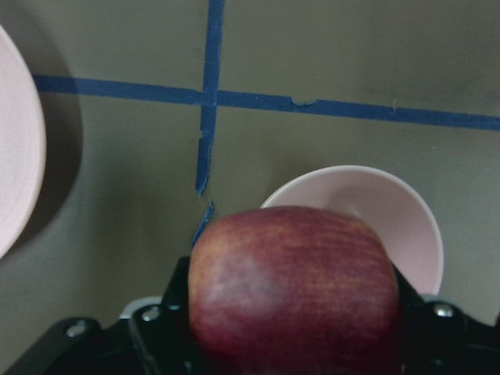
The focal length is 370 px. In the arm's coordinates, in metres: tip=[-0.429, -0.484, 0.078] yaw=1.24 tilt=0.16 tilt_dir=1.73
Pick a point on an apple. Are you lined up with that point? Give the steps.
Apple: pixel (294, 294)
Where the gripper would land: (282, 274)
Offset right in the image: about -0.005 m (measured in the arm's xy plane; from this camera angle, the point appears right of the landing spot)
Offset up in the image: about 0.010 m (measured in the arm's xy plane; from this camera angle, the point appears below the landing spot)
Image right, in the arm's axes = (cos(yaw), sin(yaw)) = (cos(1.24), sin(1.24)) = (0.325, 0.946)
Image up, in the arm's axes = (-sin(yaw), cos(yaw)) = (-0.946, 0.325)
Move = offset right * image right + offset up * image up = -0.005 * (0.325, 0.946) + 0.010 * (-0.946, 0.325) = (-0.011, -0.001) m
Goal = tip + move = (-0.429, -0.484) + (-0.011, -0.001) = (-0.440, -0.485) m
Length of the move = sqrt((-0.011)^2 + (-0.001)^2) = 0.011 m
Lined up (within 0.02 m)? 0.011 < 0.02, so yes
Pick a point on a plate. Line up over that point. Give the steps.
Plate: pixel (367, 193)
Where the gripper would land: (282, 274)
Offset right in the image: about 0.068 m
Offset up in the image: about 0.024 m
Image right, in the arm's axes = (cos(yaw), sin(yaw)) = (cos(1.24), sin(1.24)) = (0.325, 0.946)
Image up, in the arm's axes = (-sin(yaw), cos(yaw)) = (-0.946, 0.325)
Move = offset right * image right + offset up * image up = 0.068 * (0.325, 0.946) + 0.024 * (-0.946, 0.325) = (-0.001, 0.072) m
Goal = tip + move = (-0.429, -0.484) + (-0.001, 0.072) = (-0.430, -0.412) m
Length of the move = sqrt((-0.001)^2 + 0.072^2) = 0.072 m
Lined up to begin with (within 0.02 m)? 0.072 >= 0.02, so no
